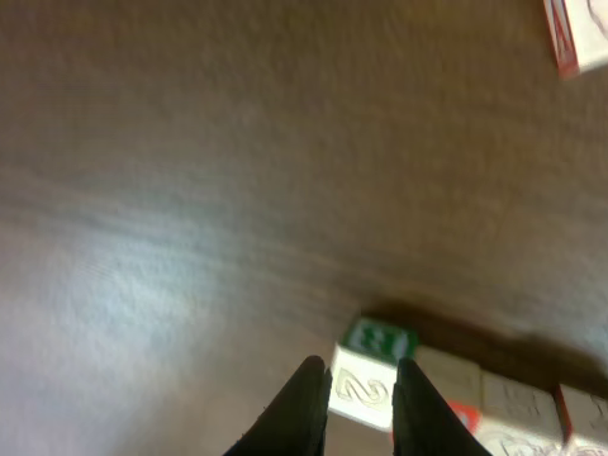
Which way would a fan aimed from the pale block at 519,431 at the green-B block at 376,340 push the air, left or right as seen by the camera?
left

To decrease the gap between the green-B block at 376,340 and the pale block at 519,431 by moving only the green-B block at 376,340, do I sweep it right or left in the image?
right

